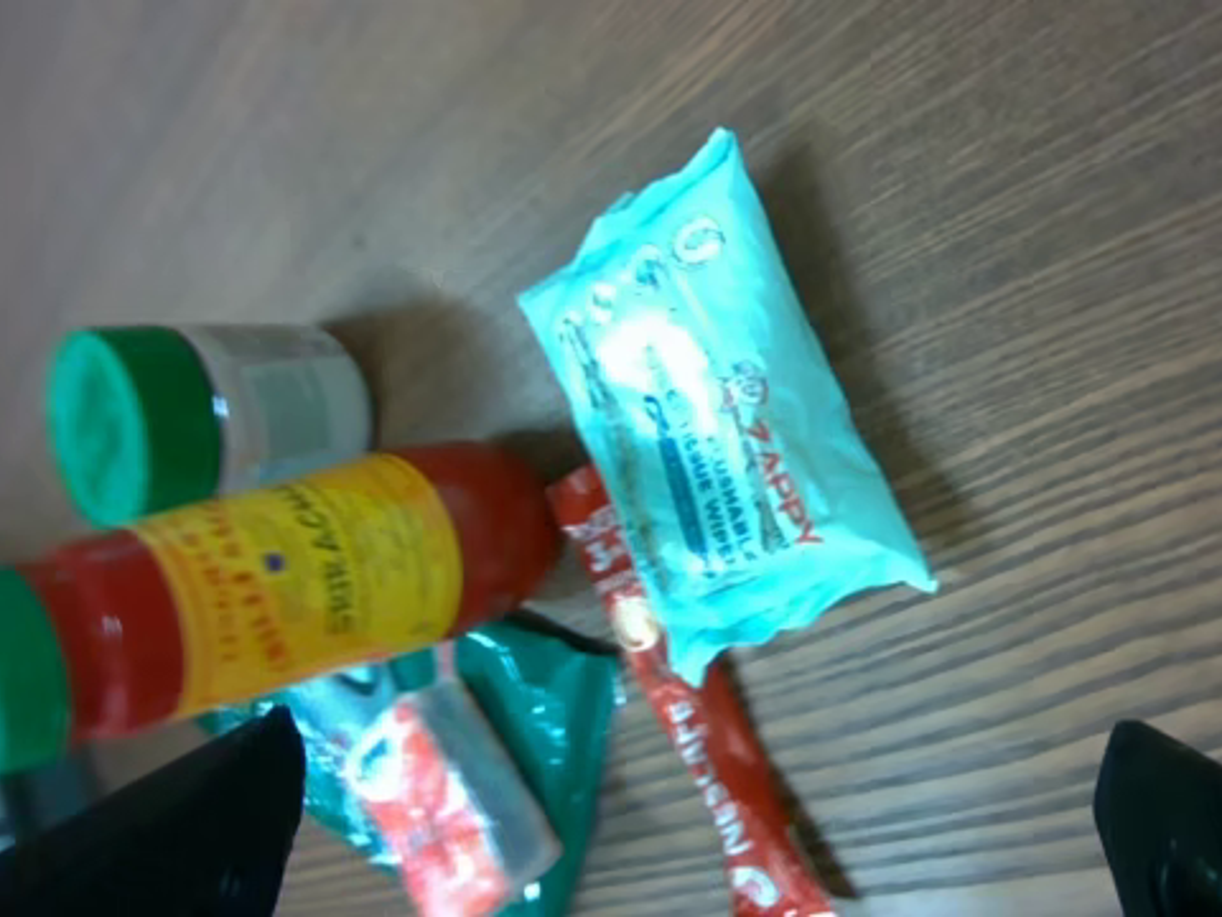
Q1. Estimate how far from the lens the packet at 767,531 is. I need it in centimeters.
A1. 19.2 cm

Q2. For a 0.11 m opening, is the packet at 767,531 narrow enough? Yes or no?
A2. yes

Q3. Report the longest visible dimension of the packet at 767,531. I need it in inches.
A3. 4.7 in

